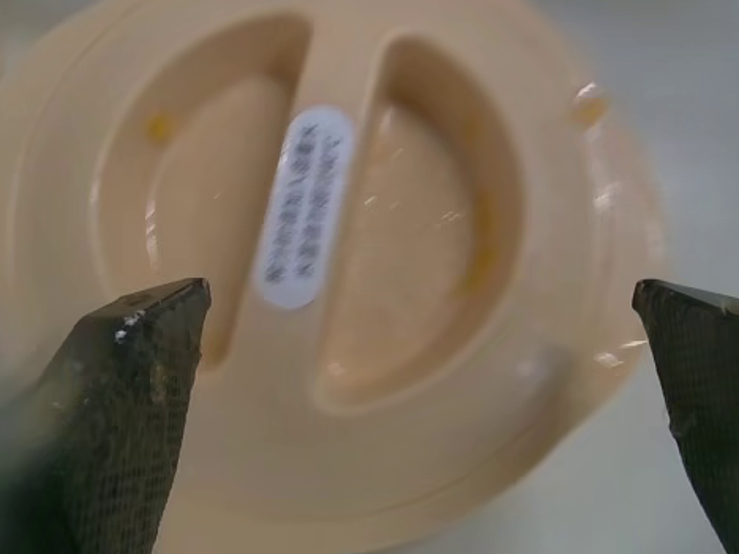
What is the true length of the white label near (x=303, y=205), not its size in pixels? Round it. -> 4 cm.
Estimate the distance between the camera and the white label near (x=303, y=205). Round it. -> 11 cm.
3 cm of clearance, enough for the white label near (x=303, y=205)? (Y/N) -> Y.
